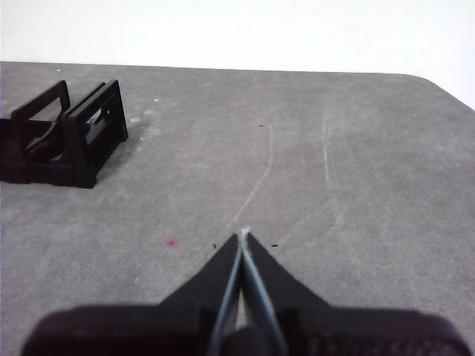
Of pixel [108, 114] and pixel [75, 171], pixel [108, 114] is higher.
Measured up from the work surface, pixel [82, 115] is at seven centimetres.
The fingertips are eleven centimetres off the work surface.
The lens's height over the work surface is twenty-one centimetres.
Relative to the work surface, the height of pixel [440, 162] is zero centimetres.
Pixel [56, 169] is two centimetres above the work surface.
